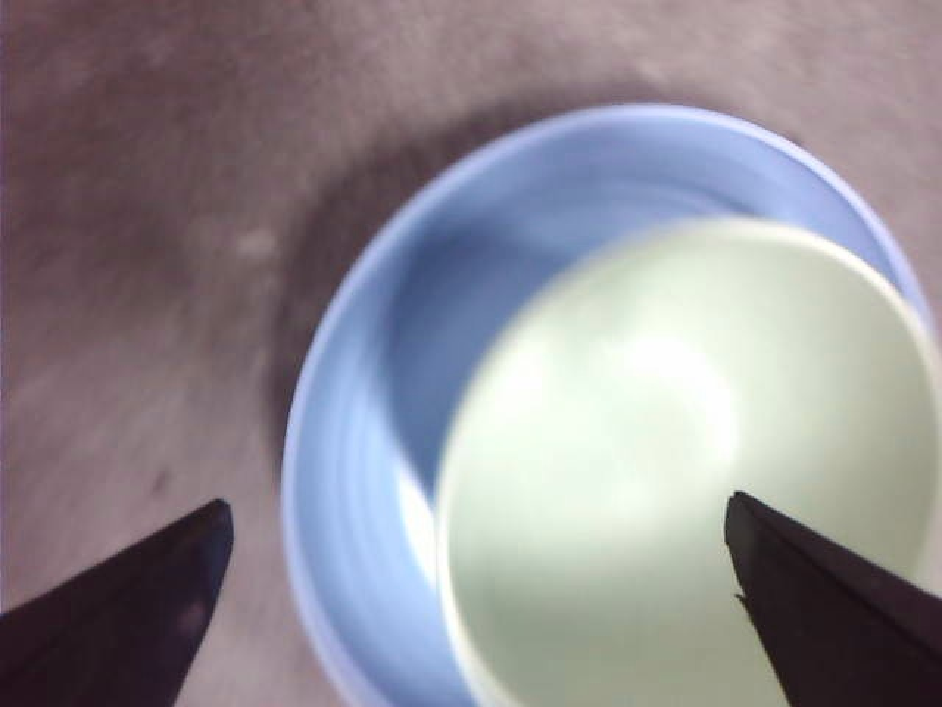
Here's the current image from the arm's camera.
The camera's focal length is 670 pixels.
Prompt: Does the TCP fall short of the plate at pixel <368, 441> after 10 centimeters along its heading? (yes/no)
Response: no

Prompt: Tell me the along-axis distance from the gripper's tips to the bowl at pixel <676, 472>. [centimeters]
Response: 8.0

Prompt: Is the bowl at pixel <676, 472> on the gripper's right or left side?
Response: right

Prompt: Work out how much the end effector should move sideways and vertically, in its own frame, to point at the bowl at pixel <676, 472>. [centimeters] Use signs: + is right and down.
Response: [6.0, 3.8]

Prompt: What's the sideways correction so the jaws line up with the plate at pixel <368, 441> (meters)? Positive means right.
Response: -0.032

